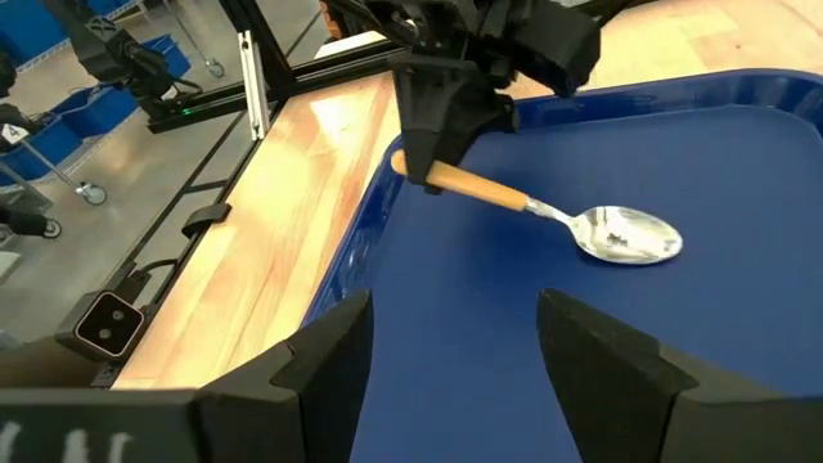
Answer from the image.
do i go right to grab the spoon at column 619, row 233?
Yes
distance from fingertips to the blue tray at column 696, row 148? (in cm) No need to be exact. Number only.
30
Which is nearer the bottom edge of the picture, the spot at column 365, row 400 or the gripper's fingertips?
The spot at column 365, row 400
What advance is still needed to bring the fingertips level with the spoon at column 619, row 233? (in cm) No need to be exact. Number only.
16
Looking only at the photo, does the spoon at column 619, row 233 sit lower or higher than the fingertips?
Higher
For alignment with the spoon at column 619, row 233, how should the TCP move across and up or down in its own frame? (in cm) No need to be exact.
right 12, down 4
